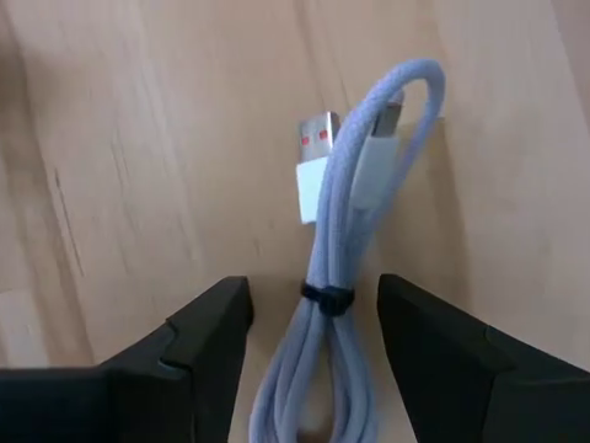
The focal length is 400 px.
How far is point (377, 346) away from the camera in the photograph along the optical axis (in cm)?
10.4

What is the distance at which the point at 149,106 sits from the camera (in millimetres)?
98

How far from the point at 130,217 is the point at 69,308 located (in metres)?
0.03

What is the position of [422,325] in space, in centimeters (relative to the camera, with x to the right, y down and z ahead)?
(2.6, 2.1, 8.2)

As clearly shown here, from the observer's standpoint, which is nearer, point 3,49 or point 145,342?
point 145,342

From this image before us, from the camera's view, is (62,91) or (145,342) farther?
(62,91)

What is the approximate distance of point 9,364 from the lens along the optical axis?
0.09 meters

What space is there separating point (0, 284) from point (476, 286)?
119 millimetres

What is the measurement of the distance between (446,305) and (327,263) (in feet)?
0.09

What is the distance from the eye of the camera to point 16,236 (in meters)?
0.09

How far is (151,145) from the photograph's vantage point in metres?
0.10

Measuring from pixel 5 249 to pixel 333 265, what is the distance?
0.250 feet

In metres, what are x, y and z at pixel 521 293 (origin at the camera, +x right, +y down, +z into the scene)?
(0.063, 0.020, 0.111)

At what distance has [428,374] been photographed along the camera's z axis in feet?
0.26

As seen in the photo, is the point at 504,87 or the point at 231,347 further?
the point at 504,87

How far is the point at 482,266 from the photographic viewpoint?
4.32 inches

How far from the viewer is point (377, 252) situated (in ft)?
0.34

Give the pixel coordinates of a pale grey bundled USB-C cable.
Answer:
(350, 247)
